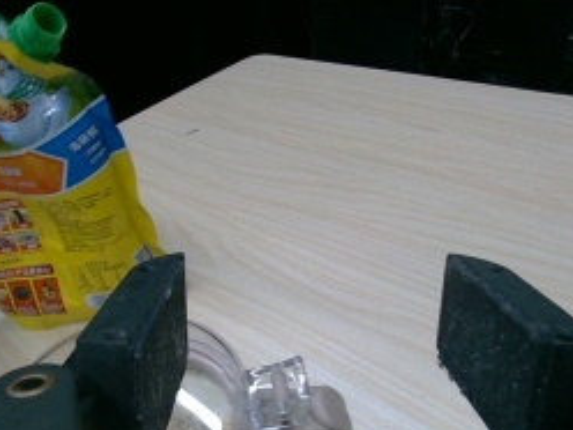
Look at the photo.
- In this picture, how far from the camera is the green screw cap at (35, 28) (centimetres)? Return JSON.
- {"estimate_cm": 22.7}
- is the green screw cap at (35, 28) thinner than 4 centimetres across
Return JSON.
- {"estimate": true}
